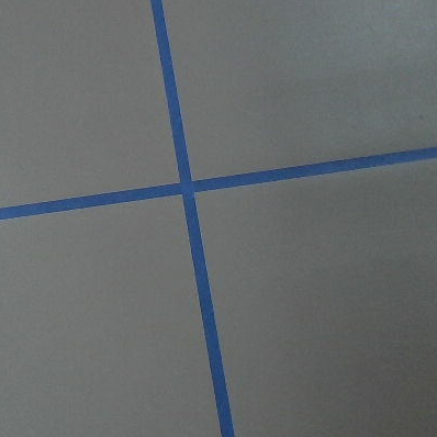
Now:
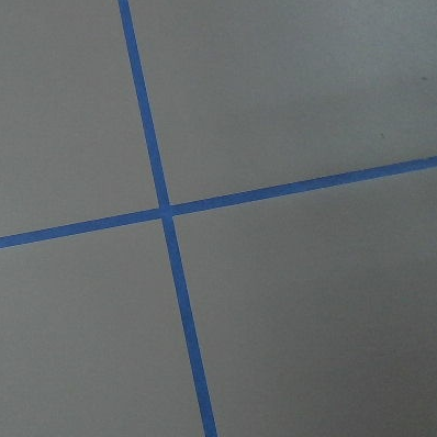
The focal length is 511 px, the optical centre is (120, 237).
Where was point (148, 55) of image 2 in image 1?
[174, 18]
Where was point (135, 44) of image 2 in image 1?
[161, 5]
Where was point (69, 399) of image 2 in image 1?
[77, 382]
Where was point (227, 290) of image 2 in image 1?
[250, 274]
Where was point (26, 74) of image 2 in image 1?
[42, 31]
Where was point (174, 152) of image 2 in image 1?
[198, 123]
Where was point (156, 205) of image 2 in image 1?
[177, 180]
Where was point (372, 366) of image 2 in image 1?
[399, 360]
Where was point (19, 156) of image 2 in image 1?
[30, 120]
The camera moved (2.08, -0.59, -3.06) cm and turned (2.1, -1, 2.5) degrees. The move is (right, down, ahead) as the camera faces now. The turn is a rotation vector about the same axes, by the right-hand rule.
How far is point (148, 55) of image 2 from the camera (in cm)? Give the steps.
Match in image 1: (174, 18)
Lens distortion: small
Corrected for the turn = (174, 18) rotated by (-2.1, 1, -2.5) degrees = (173, 37)
Disparity in x = 173 - 148 = 25 px
Pixels from centre = 173 - 120 = 53 px
Depth = (focal length × move right - pixels from centre × move ahead) / disparity = (511 × 2.08 - 53 × (-3.06)) / 25 = (1062.88 - (-162.18)) / 25 = 1225.06 / 25 = 49.0 cm
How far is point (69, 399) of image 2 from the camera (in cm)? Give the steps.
Match in image 1: (77, 382)
Lens distortion: small
Corrected for the turn = (77, 382) rotated by (-2.1, 1, -2.5) degrees = (92, 404)
Disparity in x = 92 - 69 = 23 px
Pixels from centre = 92 - 120 = -28 px
Depth = (focal length × move right - pixels from centre × move ahead) / disparity = (511 × 2.08 - (-28) × (-3.06)) / 23 = (1062.88 - 85.68) / 23 = 977.2 / 23 = 42.5 cm
